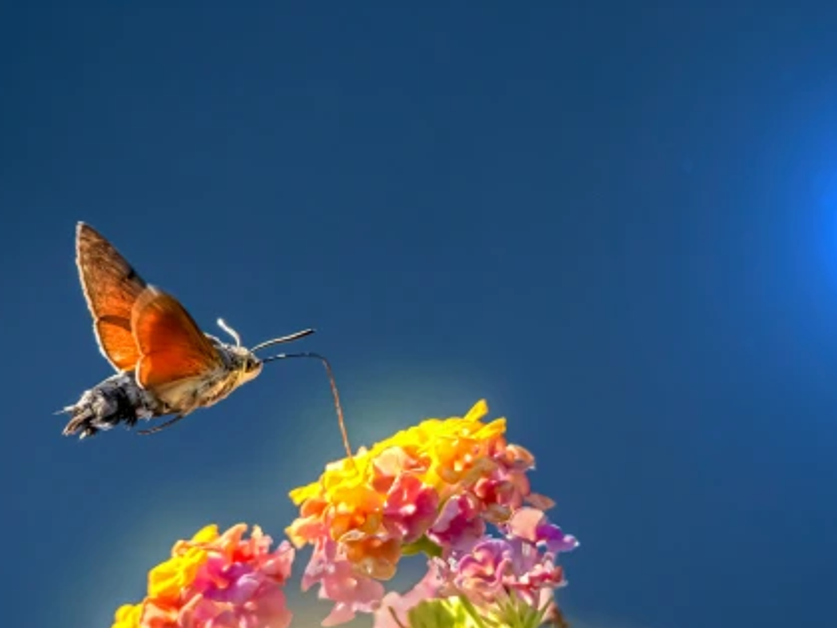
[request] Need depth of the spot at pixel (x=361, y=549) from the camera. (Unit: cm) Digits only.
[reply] 22.0
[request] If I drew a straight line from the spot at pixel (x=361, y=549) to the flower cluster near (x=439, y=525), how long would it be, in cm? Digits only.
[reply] 0.9
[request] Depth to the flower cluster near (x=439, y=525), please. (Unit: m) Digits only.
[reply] 0.220
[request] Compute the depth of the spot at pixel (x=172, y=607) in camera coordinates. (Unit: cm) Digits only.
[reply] 22.6
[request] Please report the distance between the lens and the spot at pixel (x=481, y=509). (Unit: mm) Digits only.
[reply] 223
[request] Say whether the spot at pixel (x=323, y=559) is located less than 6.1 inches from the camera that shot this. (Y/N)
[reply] N
